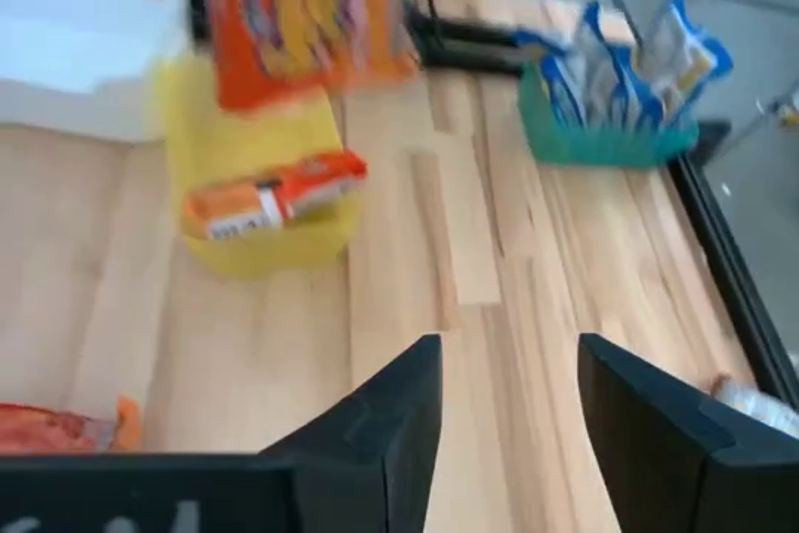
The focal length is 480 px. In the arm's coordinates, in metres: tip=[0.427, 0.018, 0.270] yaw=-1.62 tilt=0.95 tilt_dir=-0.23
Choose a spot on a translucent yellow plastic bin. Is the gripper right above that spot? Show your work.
Translucent yellow plastic bin: pixel (225, 147)
Where the gripper would land: (390, 501)
Offset right in the picture ≈ -0.178 m
Offset up in the picture ≈ 0.289 m
Picture right, in the arm's axes = (cos(yaw), sin(yaw)) = (cos(-1.62), sin(-1.62)) = (-0.049, -0.999)
Picture up, in the arm's axes = (-sin(yaw), cos(yaw)) = (0.999, -0.049)
Move = offset right * picture right + offset up * picture up = -0.178 * (-0.049, -0.999) + 0.289 * (0.999, -0.049) = (0.297, 0.164) m
Target = tip + move = (0.427, 0.018) + (0.297, 0.164) = (0.724, 0.182) m
Length of the move = sqrt(0.297^2 + 0.164^2) = 0.339 m
Lined up (within 0.02 m)? 0.339 >= 0.02, so no
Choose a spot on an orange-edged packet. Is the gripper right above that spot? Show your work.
Orange-edged packet: pixel (234, 208)
Where the gripper would land: (390, 501)
Offset right in the picture ≈ -0.118 m
Offset up in the picture ≈ 0.141 m
Picture right, in the arm's axes = (cos(yaw), sin(yaw)) = (cos(-1.62), sin(-1.62)) = (-0.049, -0.999)
Picture up, in the arm's axes = (-sin(yaw), cos(yaw)) = (0.999, -0.049)
Move = offset right * picture right + offset up * picture up = -0.118 * (-0.049, -0.999) + 0.141 * (0.999, -0.049) = (0.147, 0.111) m
Target = tip + move = (0.427, 0.018) + (0.147, 0.111) = (0.574, 0.129) m
Length of the move = sqrt(0.147^2 + 0.111^2) = 0.184 m
Lined up (within 0.02 m)? 0.184 >= 0.02, so no
